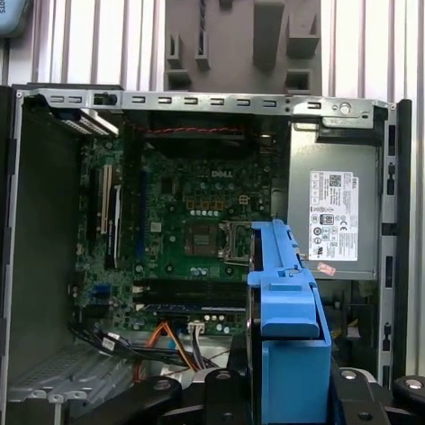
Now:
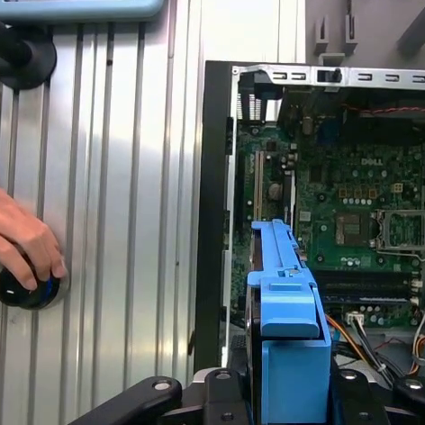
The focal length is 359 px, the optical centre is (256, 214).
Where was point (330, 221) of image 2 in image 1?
[180, 231]
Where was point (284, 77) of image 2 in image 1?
[62, 101]
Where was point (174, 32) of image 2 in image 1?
[38, 47]
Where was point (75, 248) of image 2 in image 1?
out of view
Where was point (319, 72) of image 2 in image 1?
[95, 95]
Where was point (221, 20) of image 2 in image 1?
[85, 36]
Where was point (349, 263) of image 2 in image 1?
[197, 273]
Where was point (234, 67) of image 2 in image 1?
[18, 91]
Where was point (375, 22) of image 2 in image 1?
[232, 37]
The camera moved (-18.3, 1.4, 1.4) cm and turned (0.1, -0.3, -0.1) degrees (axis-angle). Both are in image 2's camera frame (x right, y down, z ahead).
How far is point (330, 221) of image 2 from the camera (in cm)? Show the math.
Same point in image 1: (180, 231)
Lens distortion: small
Without the rotation = (180, 231) rotated by (-0.1, 0.3, 0.1) degrees = (182, 231)
Parallax in x = 182 − 330 = -148 px
Pixels from centre = 182 − 256 = -74 px
Depth = (focal length × move right − pixels from centre × move ahead) / parallax = (359 × (-18.3) − (-74) × 1.4) / (-148) = (-6569.7 − (-103.6)) / (-148) = -6466.1 / (-148) = 43.7 cm
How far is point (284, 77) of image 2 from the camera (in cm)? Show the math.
Same point in image 1: (62, 101)
Lens distortion: small
Without the rotation = (62, 101) rotated by (-0.1, 0.3, 0.1) degrees = (65, 102)
Parallax in x = 65 − 284 = -219 px
Pixels from centre = 65 − 256 = -191 px
Depth = (focal length × move right − pixels from centre × move ahead) / parallax = (359 × (-18.3) − (-191) × 1.4) / (-219) = (-6569.7 − (-267.4)) / (-219) = -6302.3 / (-219) = 28.8 cm
